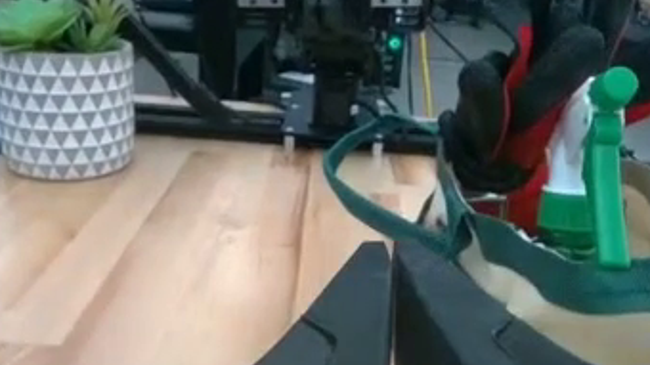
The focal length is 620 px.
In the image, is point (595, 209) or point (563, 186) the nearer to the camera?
point (595, 209)

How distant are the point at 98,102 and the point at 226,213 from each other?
0.551 feet

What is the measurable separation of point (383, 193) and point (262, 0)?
0.748ft

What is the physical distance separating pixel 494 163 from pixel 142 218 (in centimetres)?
36.1

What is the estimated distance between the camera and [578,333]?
239 mm

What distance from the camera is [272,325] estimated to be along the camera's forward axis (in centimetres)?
41.9

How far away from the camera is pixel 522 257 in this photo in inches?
9.12

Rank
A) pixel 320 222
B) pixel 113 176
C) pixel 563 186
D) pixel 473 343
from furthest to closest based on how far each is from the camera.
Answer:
pixel 113 176 > pixel 320 222 > pixel 563 186 > pixel 473 343

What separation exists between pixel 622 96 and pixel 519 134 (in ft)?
0.186

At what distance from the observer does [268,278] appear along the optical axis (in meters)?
0.475

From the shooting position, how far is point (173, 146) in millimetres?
742

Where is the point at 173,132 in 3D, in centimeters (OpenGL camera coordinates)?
(-18.9, 6.2, -77.4)

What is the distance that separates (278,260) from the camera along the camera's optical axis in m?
0.502

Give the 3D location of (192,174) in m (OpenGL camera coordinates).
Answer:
(-0.141, 0.009, -0.661)

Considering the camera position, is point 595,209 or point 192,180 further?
point 192,180

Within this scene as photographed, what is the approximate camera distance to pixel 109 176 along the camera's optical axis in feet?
2.098

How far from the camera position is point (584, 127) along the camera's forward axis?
0.249 metres

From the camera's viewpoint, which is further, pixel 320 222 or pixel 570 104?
pixel 320 222

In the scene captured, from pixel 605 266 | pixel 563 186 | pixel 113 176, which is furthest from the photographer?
pixel 113 176

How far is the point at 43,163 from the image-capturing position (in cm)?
60.6

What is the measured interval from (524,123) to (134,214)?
0.391 m

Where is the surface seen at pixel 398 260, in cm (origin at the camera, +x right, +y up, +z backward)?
(1.1, -1.2, -9.5)

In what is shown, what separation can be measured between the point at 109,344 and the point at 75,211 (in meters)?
0.206
